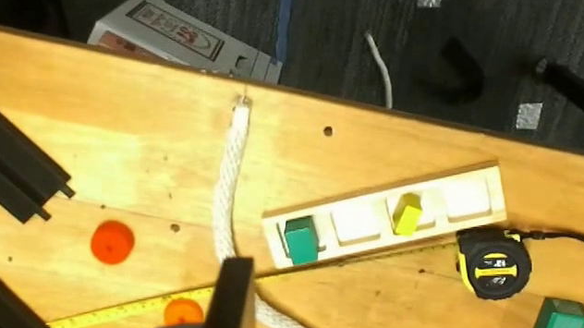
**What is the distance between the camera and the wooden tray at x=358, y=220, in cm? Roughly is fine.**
61 centimetres.

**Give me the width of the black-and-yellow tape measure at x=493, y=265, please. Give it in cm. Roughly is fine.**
6 centimetres.

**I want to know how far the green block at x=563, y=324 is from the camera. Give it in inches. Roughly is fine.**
24 inches.

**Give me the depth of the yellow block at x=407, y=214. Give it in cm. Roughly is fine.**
60 centimetres.

